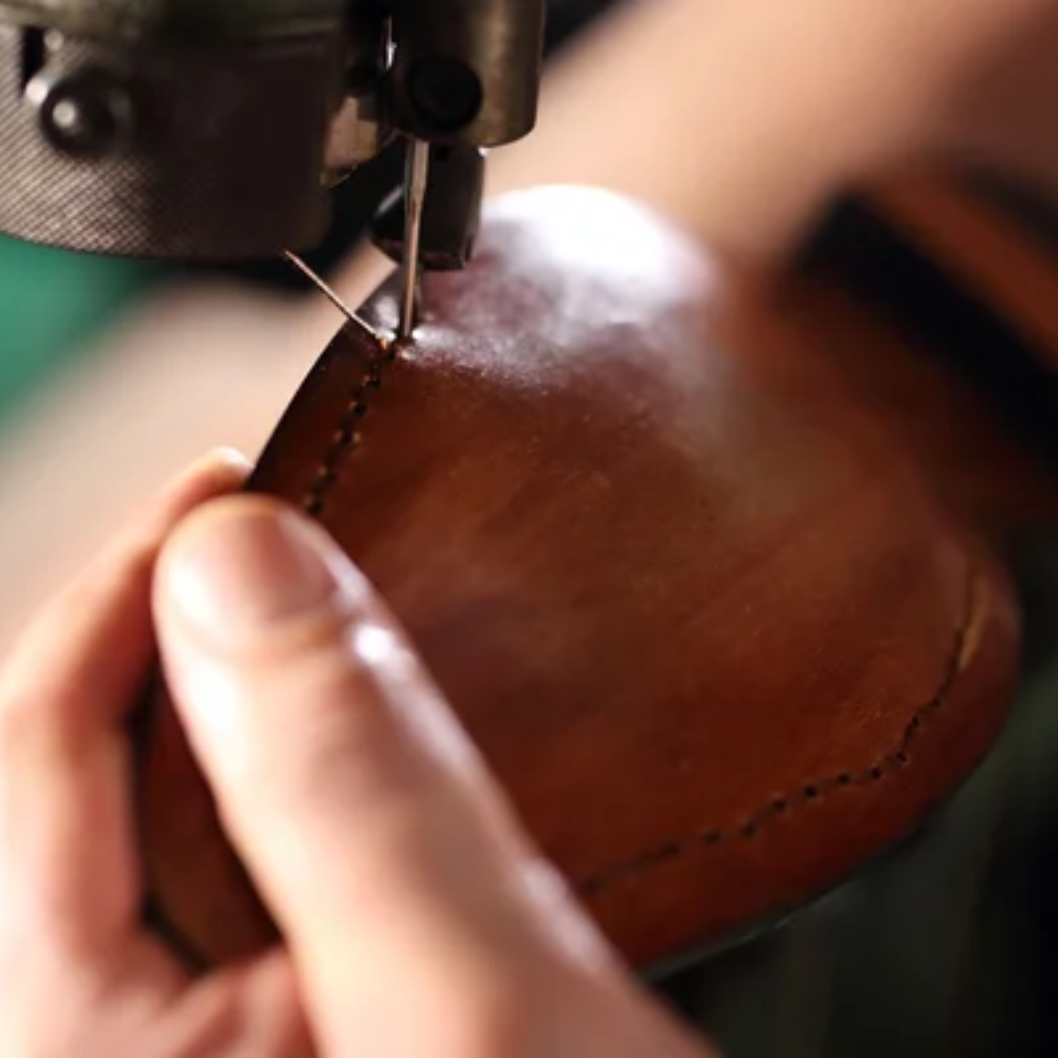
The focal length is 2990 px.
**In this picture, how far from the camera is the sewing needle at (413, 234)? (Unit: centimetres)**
Approx. 34.1 cm

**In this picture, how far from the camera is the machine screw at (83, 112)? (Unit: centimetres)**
Approx. 29.7 cm

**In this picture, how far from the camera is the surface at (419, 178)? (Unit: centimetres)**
Approx. 33.5 cm

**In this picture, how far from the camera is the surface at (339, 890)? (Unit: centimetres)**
Approx. 31.4 cm

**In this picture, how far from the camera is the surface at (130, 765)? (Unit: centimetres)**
Approx. 34.8 cm

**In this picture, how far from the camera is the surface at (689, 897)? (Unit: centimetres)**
Approx. 34.6 cm

